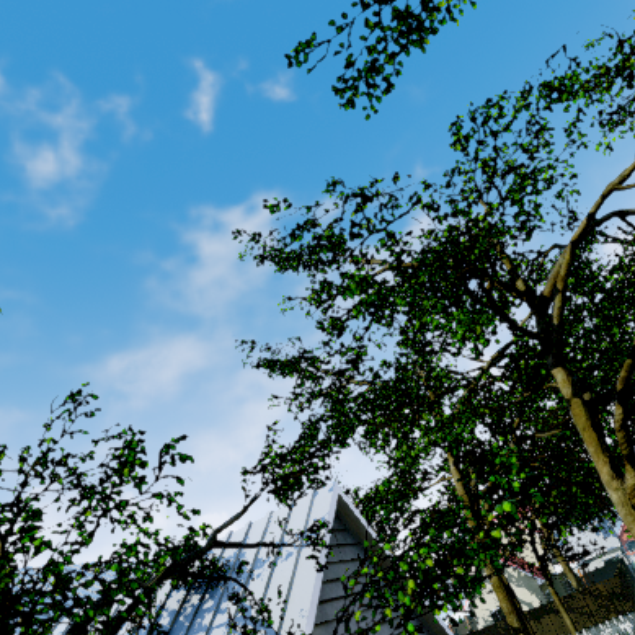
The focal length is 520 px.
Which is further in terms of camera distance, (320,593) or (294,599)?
(320,593)

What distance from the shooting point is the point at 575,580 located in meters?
39.0

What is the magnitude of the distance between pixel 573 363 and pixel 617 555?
5841 centimetres

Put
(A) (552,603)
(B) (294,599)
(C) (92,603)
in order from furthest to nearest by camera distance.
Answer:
(A) (552,603)
(B) (294,599)
(C) (92,603)

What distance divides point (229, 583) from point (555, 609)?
3842cm

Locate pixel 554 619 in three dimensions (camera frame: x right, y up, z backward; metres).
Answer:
(17.05, -21.39, -37.64)

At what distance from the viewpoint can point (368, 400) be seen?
17.2 metres

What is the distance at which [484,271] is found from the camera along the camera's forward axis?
11203 millimetres

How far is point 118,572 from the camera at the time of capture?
3.74 metres

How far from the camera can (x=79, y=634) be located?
5.41 m

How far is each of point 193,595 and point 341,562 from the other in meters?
2.50

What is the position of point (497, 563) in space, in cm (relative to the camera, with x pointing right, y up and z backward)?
(107, -144, -310)

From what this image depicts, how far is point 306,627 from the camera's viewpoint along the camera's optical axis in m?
6.64

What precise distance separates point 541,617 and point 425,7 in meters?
42.5

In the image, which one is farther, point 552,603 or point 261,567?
point 552,603

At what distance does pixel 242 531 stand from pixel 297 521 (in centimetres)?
147

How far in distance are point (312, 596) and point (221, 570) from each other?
2.24m

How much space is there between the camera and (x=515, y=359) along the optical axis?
13176mm

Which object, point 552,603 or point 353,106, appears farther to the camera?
point 552,603

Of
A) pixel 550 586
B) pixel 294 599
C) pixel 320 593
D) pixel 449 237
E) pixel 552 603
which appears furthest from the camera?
pixel 552 603

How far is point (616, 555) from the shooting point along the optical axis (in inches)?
2290

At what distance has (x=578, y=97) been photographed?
1069 cm

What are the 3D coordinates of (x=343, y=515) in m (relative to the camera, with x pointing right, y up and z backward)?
(0.50, -3.43, -9.38)
